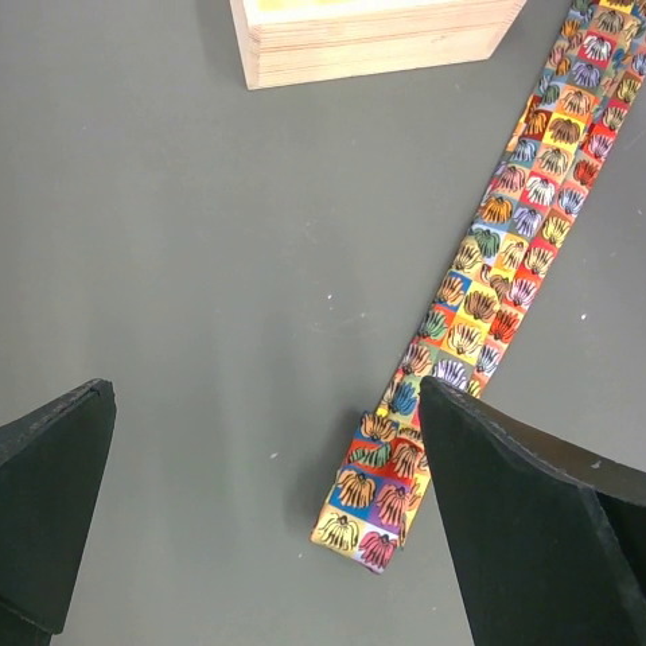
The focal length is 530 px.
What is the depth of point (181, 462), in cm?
27.5
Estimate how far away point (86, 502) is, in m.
0.128
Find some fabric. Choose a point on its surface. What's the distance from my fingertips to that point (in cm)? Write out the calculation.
Where the fingertips would meet: at (264, 391), depth ≈ 14.9 cm
Fabric: at (606, 47), depth ≈ 33.3 cm
Forward = object depth − fingertip depth = 33.3 − 14.9 = 18.4 cm
Right of the fingertips ≈ 22.0 cm
Down from the fingertips ≈ -19.6 cm
Distance = √(forward² + right² + down²) = √(18.4² + 22.0² + (-19.6)²) = 34.7 cm
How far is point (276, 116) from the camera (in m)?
0.322
